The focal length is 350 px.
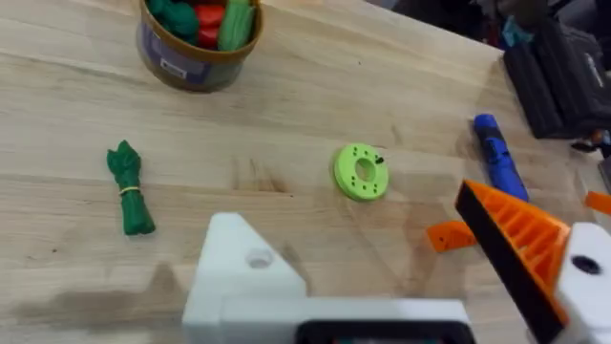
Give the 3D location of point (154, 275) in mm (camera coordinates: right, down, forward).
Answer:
(-159, 107, 373)

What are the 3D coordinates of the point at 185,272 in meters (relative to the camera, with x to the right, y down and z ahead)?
(-0.130, 0.108, 0.387)

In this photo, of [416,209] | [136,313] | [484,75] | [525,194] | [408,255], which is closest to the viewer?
[136,313]

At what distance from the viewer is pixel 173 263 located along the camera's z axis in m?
0.385

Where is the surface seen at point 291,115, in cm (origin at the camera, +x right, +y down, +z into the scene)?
(-1.7, -9.0, 52.1)

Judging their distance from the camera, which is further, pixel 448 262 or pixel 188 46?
pixel 448 262

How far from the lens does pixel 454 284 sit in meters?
0.550

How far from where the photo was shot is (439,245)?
54.7 cm

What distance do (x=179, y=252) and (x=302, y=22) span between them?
1.403 ft

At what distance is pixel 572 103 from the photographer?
28.84 inches

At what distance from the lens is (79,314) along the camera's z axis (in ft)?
1.098

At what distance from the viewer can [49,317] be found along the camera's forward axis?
324mm

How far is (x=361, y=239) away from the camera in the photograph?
0.502 meters

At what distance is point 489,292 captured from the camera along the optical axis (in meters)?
0.575

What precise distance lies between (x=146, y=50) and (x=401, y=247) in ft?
1.445

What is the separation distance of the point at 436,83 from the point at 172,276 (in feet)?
1.984

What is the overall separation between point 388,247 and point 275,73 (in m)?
0.314

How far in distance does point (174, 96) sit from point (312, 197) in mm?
227

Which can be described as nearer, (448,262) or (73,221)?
(73,221)

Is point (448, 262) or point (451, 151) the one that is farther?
point (451, 151)

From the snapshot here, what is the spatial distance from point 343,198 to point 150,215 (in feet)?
0.857

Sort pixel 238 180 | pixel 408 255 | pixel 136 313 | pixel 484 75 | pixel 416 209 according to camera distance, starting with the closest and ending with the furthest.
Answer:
1. pixel 136 313
2. pixel 238 180
3. pixel 408 255
4. pixel 416 209
5. pixel 484 75

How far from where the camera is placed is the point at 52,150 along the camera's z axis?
37.0 centimetres
